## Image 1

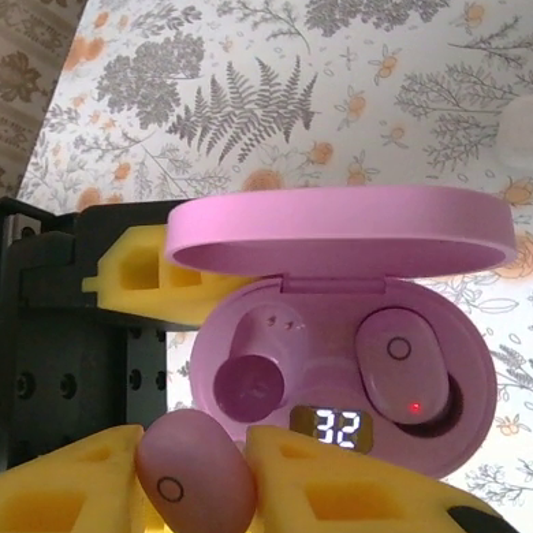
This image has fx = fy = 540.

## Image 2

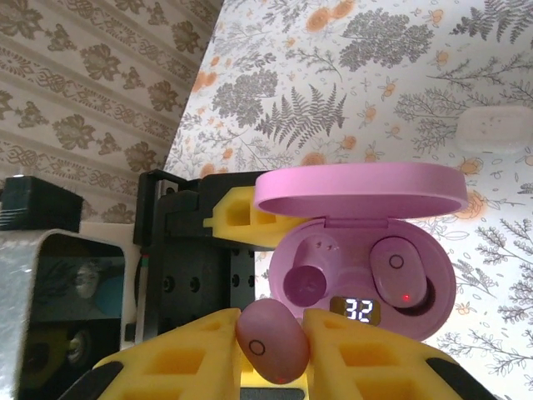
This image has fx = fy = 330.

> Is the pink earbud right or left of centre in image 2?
Right.
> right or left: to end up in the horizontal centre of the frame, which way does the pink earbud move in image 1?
Left.
